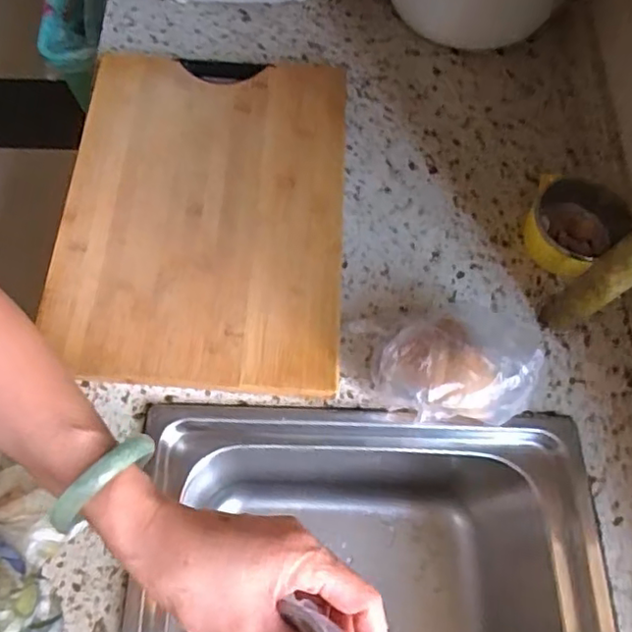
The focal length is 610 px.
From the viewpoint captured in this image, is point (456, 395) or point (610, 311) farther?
point (610, 311)

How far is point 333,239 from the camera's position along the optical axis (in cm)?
62.7

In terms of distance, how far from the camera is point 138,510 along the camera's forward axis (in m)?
0.30

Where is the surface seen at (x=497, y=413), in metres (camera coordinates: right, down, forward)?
(0.154, 0.084, 0.550)

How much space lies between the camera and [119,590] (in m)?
0.51

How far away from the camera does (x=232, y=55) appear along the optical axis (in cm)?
74.4

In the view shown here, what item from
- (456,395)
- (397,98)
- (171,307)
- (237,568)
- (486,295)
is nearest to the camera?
(237,568)

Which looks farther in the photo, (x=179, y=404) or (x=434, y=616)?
(x=434, y=616)

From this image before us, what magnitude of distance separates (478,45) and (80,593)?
740 mm

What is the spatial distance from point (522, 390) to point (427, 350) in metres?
0.09

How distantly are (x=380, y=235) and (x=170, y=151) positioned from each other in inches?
9.80

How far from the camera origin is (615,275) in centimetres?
52.5

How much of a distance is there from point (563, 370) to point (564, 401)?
0.03 m

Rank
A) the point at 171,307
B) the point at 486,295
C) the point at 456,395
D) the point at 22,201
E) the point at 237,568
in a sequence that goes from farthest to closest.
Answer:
the point at 22,201 > the point at 486,295 > the point at 171,307 > the point at 456,395 > the point at 237,568

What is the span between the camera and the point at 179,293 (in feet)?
1.93

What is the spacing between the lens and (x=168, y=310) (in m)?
0.58

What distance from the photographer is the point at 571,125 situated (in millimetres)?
735

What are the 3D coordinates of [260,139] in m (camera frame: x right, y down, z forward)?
(-0.064, -0.199, 0.681)

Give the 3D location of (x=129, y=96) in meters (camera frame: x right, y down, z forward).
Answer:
(-0.215, -0.251, 0.673)

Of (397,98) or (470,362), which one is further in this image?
(397,98)

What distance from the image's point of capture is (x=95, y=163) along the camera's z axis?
2.073 feet

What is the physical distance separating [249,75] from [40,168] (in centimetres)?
111.7

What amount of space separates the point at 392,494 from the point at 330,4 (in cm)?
62.2
